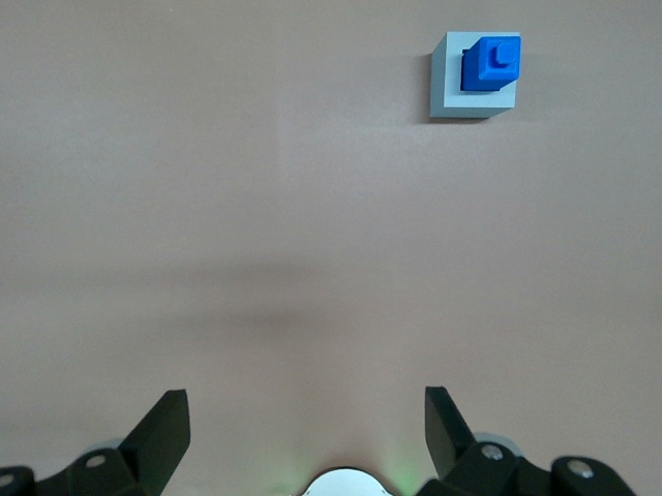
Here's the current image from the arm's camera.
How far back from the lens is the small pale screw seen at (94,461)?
Somewhere near 3.7 inches.
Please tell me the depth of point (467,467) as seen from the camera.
3.8 inches from the camera.
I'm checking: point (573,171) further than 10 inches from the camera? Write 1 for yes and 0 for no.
1
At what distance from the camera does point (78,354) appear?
About 25.1 inches from the camera.
